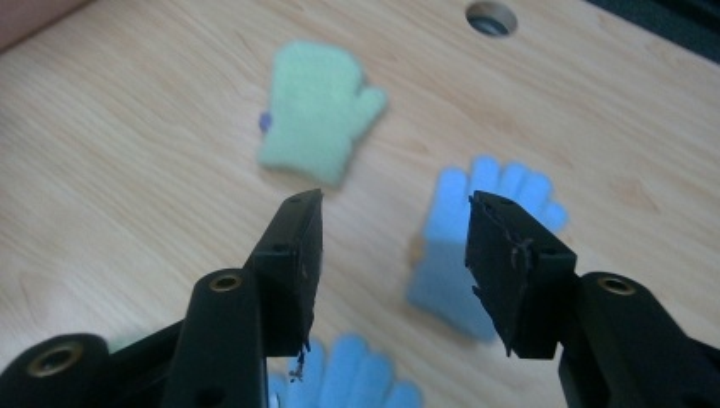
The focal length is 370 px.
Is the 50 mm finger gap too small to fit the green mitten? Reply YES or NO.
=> YES
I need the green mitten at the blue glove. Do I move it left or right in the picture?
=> right
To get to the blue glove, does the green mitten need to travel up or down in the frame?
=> down
